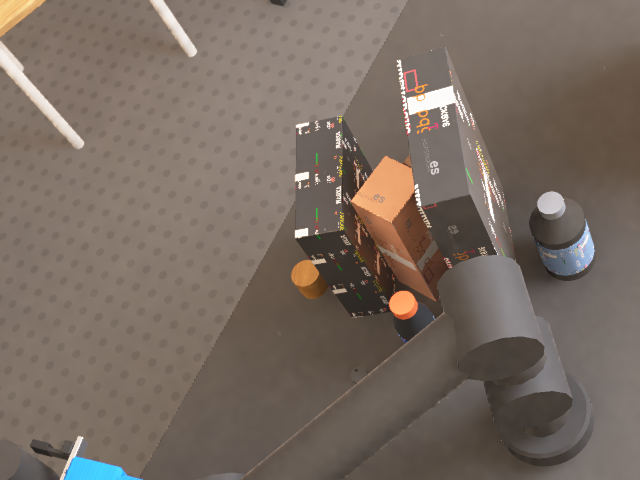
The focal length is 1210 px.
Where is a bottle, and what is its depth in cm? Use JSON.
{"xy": [562, 237], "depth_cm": 140.4}
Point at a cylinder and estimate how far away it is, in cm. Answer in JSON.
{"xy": [308, 280], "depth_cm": 156.8}
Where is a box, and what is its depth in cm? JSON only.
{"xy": [400, 227], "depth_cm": 138.8}
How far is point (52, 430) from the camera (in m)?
2.74
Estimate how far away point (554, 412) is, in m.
1.28
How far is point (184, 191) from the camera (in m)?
2.96
